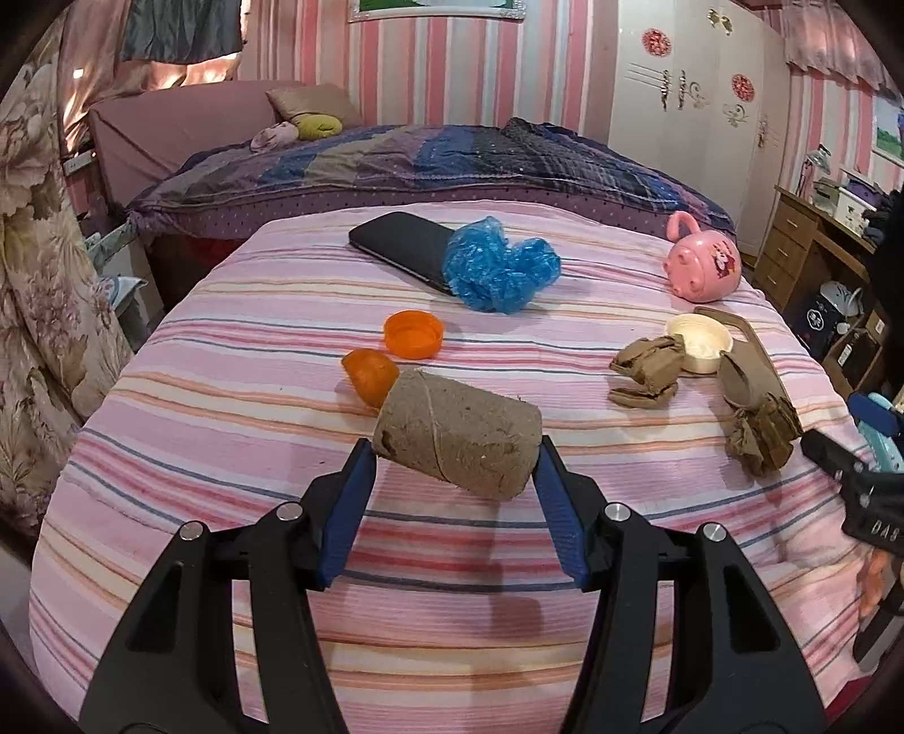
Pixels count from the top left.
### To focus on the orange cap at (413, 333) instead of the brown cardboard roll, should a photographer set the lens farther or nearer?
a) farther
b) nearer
a)

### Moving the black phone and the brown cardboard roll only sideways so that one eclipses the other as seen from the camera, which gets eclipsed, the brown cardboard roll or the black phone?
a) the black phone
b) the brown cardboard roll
a)

